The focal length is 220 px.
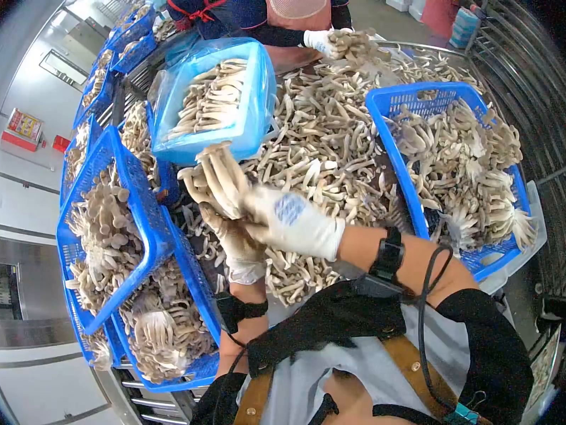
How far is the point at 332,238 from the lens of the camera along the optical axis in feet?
0.888

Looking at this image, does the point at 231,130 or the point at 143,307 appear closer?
the point at 231,130

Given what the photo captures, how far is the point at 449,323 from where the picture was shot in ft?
0.565

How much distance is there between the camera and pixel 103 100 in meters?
1.186

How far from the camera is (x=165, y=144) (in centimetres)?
53.3

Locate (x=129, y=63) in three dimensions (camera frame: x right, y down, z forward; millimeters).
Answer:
(-1350, -1367, 1234)

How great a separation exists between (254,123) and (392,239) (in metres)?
0.456

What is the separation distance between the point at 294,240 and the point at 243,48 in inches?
26.24

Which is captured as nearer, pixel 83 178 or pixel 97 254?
pixel 97 254

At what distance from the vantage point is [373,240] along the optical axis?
0.276 metres

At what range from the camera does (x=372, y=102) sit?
0.503 meters

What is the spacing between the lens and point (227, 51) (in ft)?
1.890

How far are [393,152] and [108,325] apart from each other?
1.182 m

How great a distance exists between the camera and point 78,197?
1.701ft

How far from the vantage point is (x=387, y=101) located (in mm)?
534

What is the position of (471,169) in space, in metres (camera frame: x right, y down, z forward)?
(0.588, -0.138, 0.474)

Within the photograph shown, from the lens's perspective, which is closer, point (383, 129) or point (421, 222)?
point (421, 222)

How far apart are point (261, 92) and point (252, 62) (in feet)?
0.348

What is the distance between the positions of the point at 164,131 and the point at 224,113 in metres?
0.226

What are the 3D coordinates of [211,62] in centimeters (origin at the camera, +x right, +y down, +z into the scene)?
(-25.4, -55.2, 62.4)

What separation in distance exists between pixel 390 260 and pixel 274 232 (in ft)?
0.519
